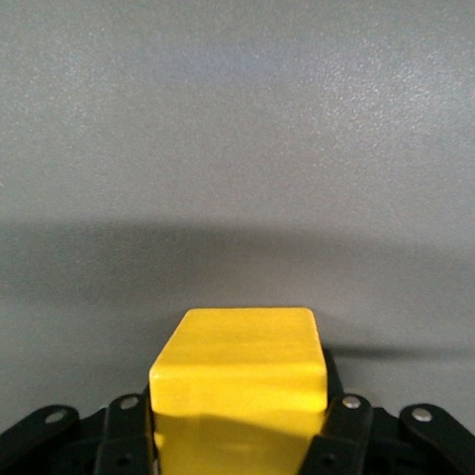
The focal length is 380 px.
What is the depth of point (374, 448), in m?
0.100
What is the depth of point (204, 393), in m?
0.103
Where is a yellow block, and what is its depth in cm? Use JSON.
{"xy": [238, 396], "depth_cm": 10.3}
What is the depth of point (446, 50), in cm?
13.7
